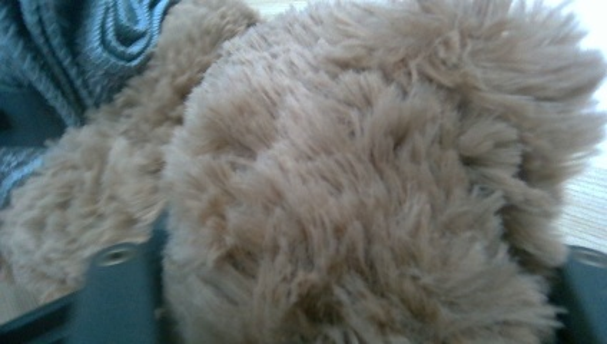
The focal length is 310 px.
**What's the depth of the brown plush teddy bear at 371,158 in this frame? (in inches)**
2.7 inches

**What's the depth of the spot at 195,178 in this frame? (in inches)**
2.9 inches

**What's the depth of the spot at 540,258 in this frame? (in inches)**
2.6 inches

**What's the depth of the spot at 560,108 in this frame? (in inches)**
2.7 inches

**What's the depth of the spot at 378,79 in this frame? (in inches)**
2.8 inches

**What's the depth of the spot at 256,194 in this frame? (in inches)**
2.7 inches

